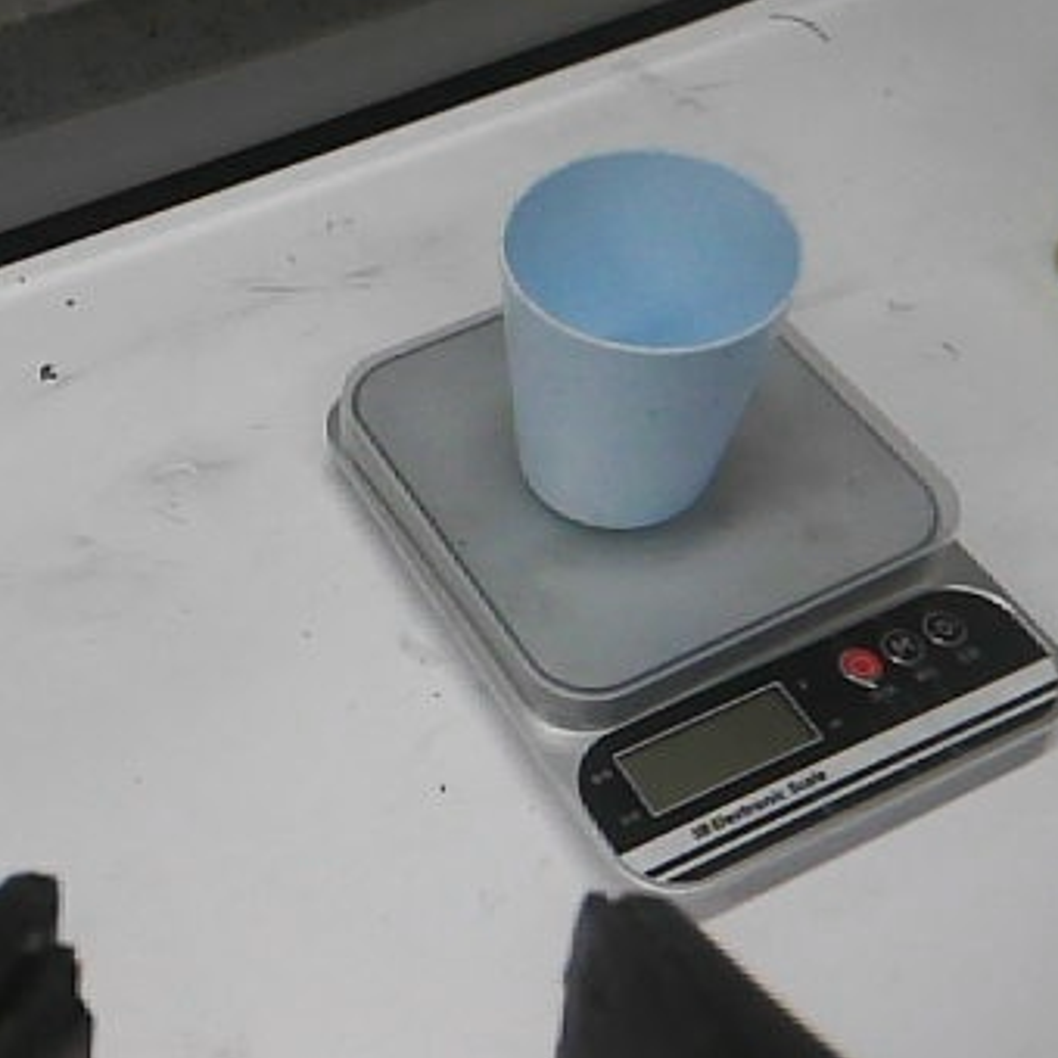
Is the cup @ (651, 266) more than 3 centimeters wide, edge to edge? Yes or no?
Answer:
Yes.
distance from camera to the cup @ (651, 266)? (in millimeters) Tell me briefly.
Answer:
The range from the camera to the cup @ (651, 266) is 424 millimeters.
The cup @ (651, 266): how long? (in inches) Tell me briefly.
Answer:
Measured along its longest side, the cup @ (651, 266) is about 3.9 inches.
